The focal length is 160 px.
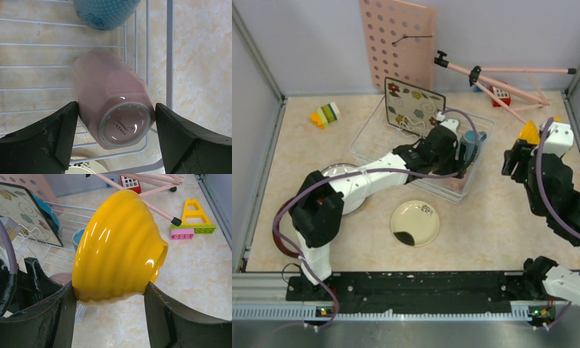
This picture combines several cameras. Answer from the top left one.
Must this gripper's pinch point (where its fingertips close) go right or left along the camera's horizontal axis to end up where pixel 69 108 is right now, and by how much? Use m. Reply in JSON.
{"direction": "left", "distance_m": 0.037}

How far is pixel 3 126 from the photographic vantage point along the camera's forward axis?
0.748 feet

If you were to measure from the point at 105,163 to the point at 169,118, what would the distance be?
21.3 centimetres

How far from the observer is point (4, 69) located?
8.76 inches

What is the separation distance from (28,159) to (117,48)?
22.6 cm

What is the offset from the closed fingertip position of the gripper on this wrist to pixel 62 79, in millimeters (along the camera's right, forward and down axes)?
(-83, 96, -32)

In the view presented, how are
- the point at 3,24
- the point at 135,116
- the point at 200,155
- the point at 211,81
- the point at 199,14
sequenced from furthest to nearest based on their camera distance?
the point at 211,81, the point at 199,14, the point at 3,24, the point at 135,116, the point at 200,155

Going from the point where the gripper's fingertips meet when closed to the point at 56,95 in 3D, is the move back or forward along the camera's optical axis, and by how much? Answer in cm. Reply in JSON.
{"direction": "forward", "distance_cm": 9.6}

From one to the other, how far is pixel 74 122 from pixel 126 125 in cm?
4.3

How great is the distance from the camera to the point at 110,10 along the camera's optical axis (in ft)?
0.533

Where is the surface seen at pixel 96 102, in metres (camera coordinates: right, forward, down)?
(-0.016, 0.126, 0.012)

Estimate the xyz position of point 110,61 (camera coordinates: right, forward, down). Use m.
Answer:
(-0.006, 0.162, -0.027)

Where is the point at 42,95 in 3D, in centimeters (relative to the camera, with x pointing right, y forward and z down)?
(-11.2, 23.9, 1.3)

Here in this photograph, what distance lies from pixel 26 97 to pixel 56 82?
0.048 metres

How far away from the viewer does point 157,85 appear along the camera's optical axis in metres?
0.293

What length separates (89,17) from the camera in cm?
18.9

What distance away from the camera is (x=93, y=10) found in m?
0.174

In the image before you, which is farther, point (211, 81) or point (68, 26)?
point (211, 81)

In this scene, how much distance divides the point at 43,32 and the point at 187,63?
26.3cm

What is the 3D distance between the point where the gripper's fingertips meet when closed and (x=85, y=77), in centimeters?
4.2

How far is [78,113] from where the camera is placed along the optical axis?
141 mm

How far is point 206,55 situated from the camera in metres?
0.319

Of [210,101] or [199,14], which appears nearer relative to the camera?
[199,14]

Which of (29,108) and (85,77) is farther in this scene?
(29,108)

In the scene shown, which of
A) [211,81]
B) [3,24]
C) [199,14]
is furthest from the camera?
[211,81]

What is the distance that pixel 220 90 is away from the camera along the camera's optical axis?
0.337m

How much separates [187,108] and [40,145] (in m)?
0.303
